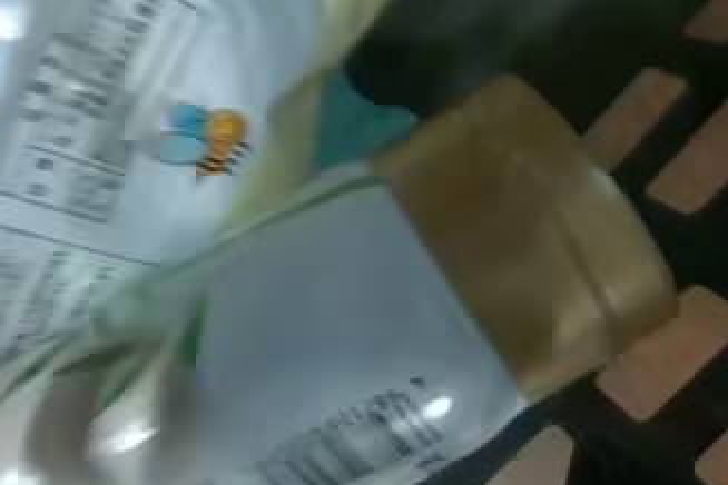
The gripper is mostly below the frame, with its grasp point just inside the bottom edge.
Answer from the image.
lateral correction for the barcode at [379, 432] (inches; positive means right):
+0.7
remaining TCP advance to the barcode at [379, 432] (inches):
0.5
